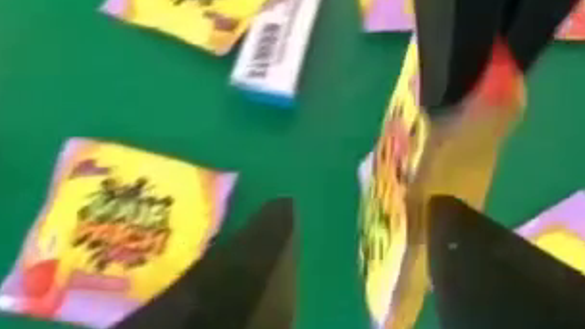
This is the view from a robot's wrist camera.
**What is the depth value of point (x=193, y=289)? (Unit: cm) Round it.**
About 7 centimetres.

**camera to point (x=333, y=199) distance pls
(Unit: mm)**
Its depth is about 274 millimetres.

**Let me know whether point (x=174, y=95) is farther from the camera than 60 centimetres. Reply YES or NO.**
NO

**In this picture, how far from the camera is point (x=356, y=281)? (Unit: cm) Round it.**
Maybe 26 centimetres.

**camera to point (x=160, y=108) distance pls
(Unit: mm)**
Roughly 292 millimetres from the viewpoint.

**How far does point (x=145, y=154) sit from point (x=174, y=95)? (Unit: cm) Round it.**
Approximately 3 centimetres.

